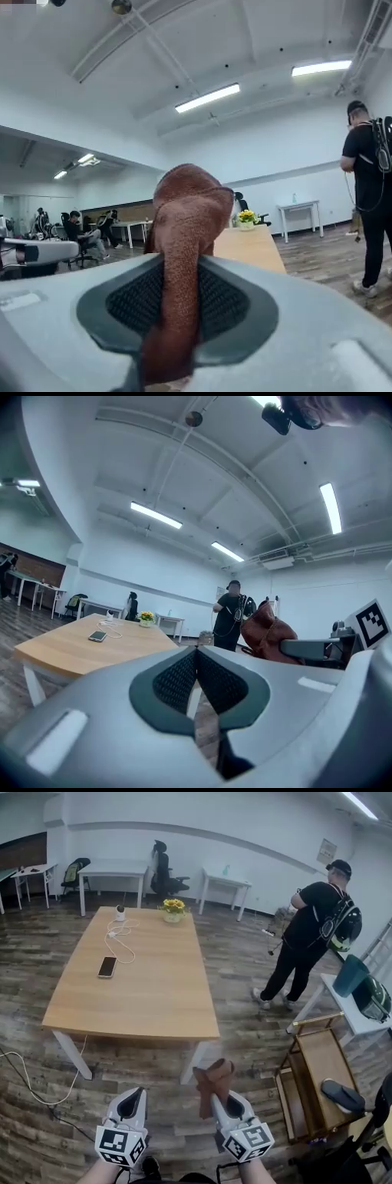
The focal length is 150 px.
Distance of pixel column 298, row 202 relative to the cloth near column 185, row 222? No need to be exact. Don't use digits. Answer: three hundred seventy-two centimetres
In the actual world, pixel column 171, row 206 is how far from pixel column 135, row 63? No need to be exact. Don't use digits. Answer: two hundred ninety centimetres
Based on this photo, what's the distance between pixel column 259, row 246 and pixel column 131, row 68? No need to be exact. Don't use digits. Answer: three hundred centimetres
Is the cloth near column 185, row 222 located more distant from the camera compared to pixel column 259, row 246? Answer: no
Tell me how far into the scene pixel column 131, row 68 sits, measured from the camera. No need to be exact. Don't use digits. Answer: one hundred eighty-four centimetres
